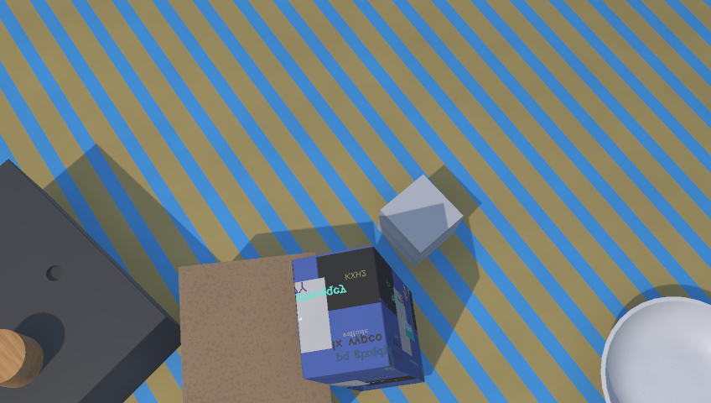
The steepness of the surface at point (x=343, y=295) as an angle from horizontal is 15°.
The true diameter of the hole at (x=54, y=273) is 1 centimeter.
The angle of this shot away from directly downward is 20°.
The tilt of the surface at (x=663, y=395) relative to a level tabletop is 0°.
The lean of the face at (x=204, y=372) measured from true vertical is 90°.
